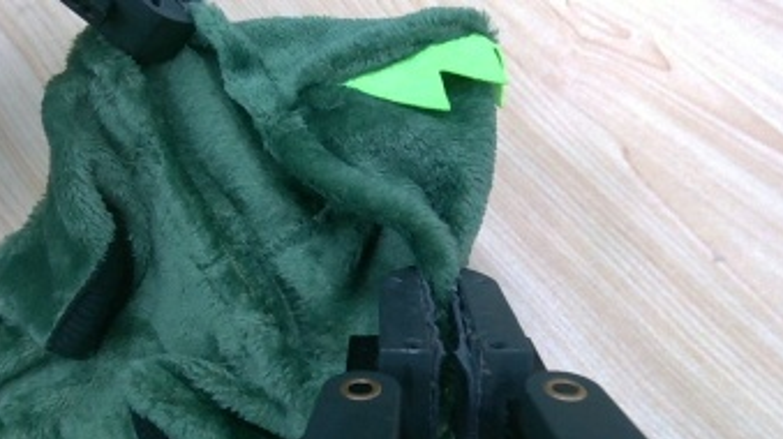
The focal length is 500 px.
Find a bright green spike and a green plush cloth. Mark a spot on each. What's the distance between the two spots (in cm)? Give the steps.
Bright green spike: at (407, 82), depth ≈ 9.6 cm
Green plush cloth: at (278, 185), depth ≈ 11.5 cm
Difference across the image ≈ 3.3 cm
Depth difference = 11.5 - 9.6 = 1.9 cm
Straight-line distance = √(difference across the image² + depth difference²) = √(3.3² + 1.9²) = 3.8 cm
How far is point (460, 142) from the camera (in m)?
0.098
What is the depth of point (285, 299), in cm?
11.3
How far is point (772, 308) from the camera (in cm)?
18.0
